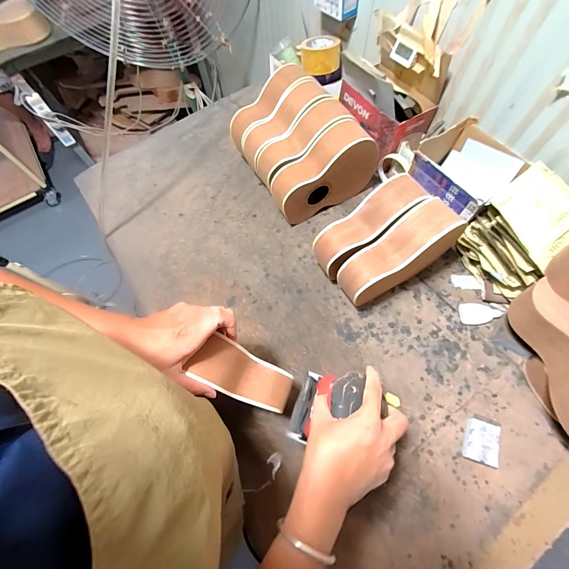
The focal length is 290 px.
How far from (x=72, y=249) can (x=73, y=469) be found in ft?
6.442

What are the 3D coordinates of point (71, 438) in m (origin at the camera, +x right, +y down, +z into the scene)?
(-0.118, 0.086, 0.159)

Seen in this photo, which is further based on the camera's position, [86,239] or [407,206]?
[86,239]

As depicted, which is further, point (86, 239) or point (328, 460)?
point (86, 239)

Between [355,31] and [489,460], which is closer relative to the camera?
[489,460]

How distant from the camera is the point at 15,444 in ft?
0.515

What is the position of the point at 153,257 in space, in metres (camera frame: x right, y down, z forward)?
(-0.315, -0.065, 0.688)

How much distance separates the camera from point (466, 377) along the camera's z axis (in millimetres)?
535

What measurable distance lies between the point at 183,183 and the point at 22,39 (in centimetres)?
95.3

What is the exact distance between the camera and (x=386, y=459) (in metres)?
0.306

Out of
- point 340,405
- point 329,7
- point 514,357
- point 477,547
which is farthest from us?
point 329,7

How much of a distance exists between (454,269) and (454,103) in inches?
13.97

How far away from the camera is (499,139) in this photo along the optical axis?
22.94 inches

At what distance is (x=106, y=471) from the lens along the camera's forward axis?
157 mm

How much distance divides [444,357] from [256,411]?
1.228 feet

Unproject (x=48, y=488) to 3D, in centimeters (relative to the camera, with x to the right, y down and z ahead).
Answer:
(-12.2, 10.6, 14.8)

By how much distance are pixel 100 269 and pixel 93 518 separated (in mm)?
1814

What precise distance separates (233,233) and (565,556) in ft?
5.428

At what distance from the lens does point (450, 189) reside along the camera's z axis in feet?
1.835

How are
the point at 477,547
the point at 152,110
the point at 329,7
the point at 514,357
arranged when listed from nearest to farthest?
the point at 477,547, the point at 514,357, the point at 329,7, the point at 152,110

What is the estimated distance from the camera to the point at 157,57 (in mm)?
1049

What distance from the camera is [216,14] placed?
100.0cm

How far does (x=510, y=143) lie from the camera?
1.883ft
